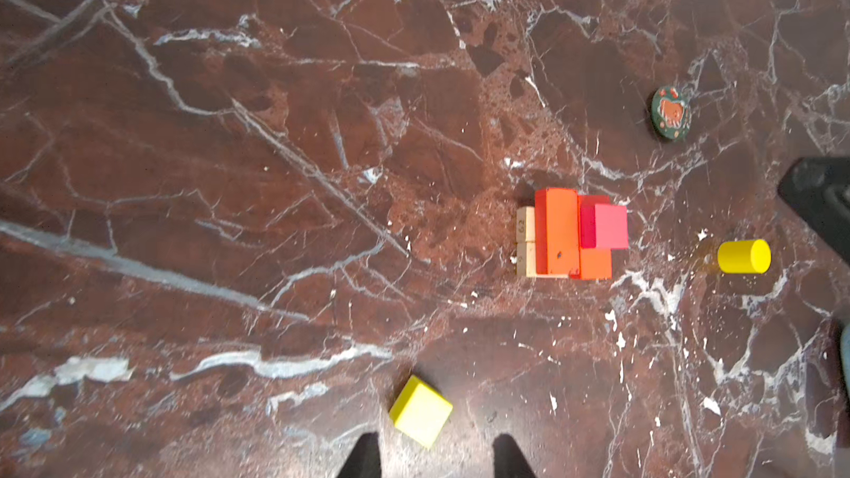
Input: If the robot collected items in top-down order as shown in the photo, which of the green round badge or the yellow cylinder at 745,258 would be collected earlier?
Output: The green round badge
Input: Measuring distance in pixels from the image's bottom edge, which of the pink-magenta cube at 604,218 or the green round badge is farther?
Output: The green round badge
Input: From the wrist camera's view, which side of the green round badge faces away from the gripper: left or right?
Output: Right
Input: Which half of the photo, right or left, would you crop off to get rid of the green round badge?
Output: Right
